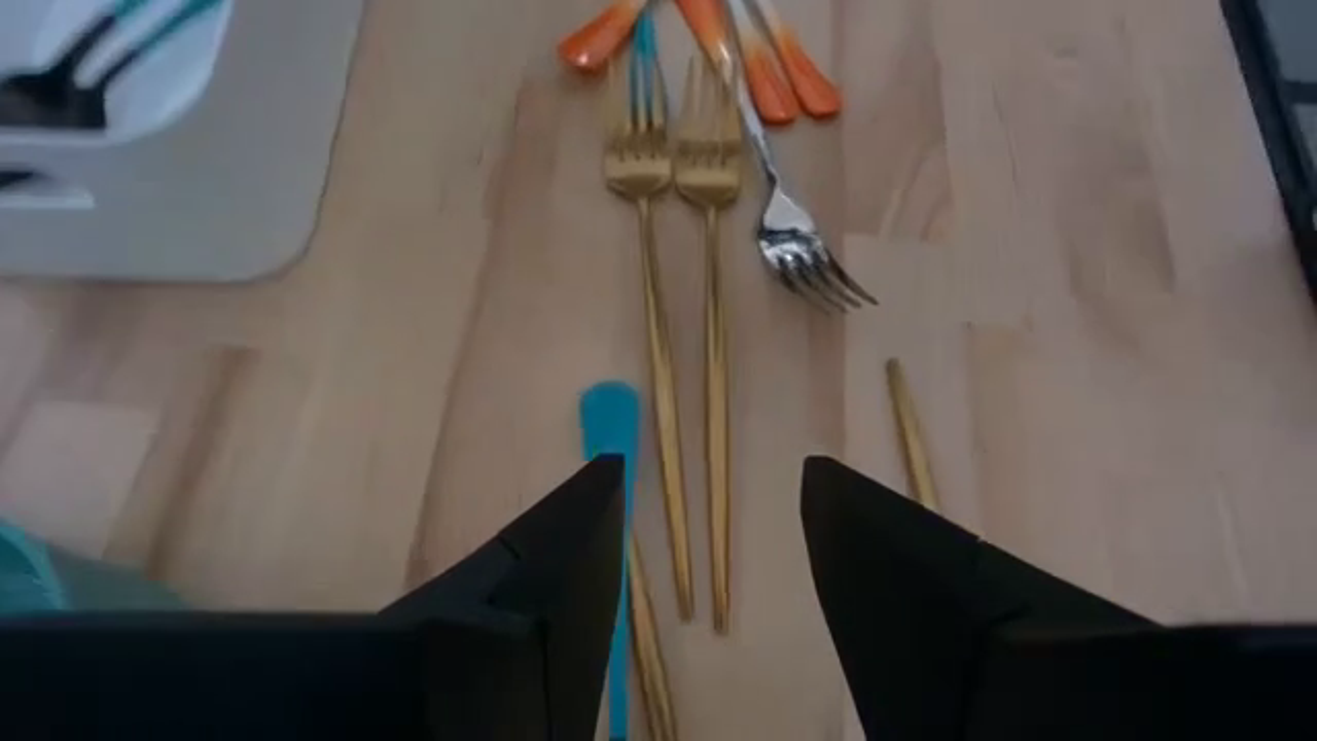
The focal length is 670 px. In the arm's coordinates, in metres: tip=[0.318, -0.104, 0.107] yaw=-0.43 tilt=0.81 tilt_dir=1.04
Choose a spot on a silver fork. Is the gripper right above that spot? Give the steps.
Silver fork: at (793, 229)
Going straight down, the gripper lands at: (662, 594)
Gap right in the picture ~ 0.051 m
Gap up in the picture ~ 0.137 m
Picture right, in the arm's axes = (cos(yaw), sin(yaw)) = (cos(-0.43), sin(-0.43)) = (0.909, -0.417)
Picture up, in the arm's axes = (-sin(yaw), cos(yaw)) = (0.417, 0.909)
Move = gap right * picture right + gap up * picture up = 0.051 * (0.909, -0.417) + 0.137 * (0.417, 0.909) = (0.103, 0.103) m
Target = tip + move = (0.318, -0.104) + (0.103, 0.103) = (0.421, -0.001) m
Length of the move = sqrt(0.103**2 + 0.103**2) = 0.146 m
Lined up (within 0.02 m)? 0.146 >= 0.02, so no
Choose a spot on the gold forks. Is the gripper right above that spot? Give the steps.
Gold forks: at (665, 387)
Going straight down, the gripper lands at: (662, 594)
Gap right in the picture ~ 0.001 m
Gap up in the picture ~ 0.068 m
Picture right, in the arm's axes = (cos(yaw), sin(yaw)) = (cos(-0.43), sin(-0.43)) = (0.909, -0.417)
Picture up, in the arm's axes = (-sin(yaw), cos(yaw)) = (0.417, 0.909)
Move = gap right * picture right + gap up * picture up = 0.001 * (0.909, -0.417) + 0.068 * (0.417, 0.909) = (0.029, 0.061) m
Target = tip + move = (0.318, -0.104) + (0.029, 0.061) = (0.347, -0.043) m
Length of the move = sqrt(0.029**2 + 0.061**2) = 0.068 m
Lined up (within 0.02 m)? 0.068 >= 0.02, so no
